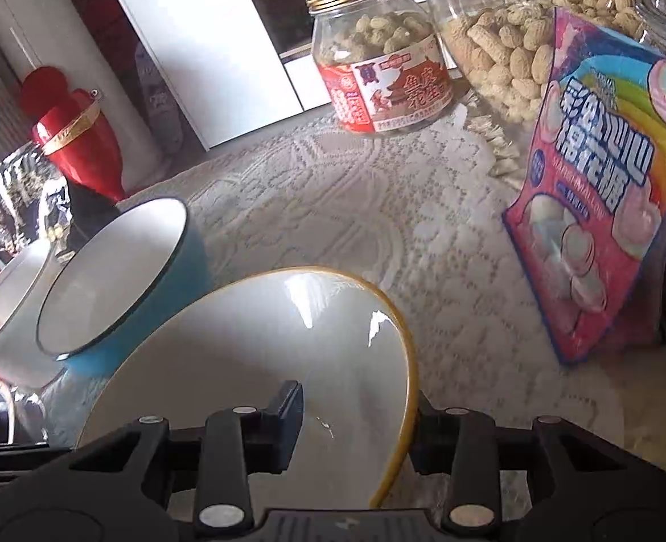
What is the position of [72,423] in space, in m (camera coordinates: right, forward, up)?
(-0.207, 0.273, -0.117)

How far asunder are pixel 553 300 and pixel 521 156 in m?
0.14

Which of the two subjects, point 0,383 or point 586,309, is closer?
point 586,309

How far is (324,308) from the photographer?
151mm

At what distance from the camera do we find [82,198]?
41.1cm

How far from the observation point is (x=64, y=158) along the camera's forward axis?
122.9 centimetres

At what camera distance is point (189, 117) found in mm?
1603

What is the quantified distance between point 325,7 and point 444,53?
0.12 m

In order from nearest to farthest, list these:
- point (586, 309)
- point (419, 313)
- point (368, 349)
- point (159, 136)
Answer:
point (368, 349), point (586, 309), point (419, 313), point (159, 136)

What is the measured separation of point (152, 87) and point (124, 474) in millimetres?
1993

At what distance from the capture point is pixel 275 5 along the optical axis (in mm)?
1409

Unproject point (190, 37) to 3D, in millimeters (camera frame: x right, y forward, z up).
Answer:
(-534, 1352, 872)

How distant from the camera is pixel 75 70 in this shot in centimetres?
128.5

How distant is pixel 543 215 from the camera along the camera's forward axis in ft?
0.68

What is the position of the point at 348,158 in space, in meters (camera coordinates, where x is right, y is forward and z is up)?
(0.014, 0.383, 0.104)

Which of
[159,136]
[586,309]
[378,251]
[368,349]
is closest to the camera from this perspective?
[368,349]

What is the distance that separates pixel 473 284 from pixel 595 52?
0.14m

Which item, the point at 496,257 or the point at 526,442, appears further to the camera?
the point at 496,257

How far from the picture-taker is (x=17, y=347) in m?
0.28

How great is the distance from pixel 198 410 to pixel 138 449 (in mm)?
105

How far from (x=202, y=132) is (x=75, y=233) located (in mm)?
1379

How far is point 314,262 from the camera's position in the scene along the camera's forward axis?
296mm

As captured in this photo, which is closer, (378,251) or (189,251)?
(189,251)
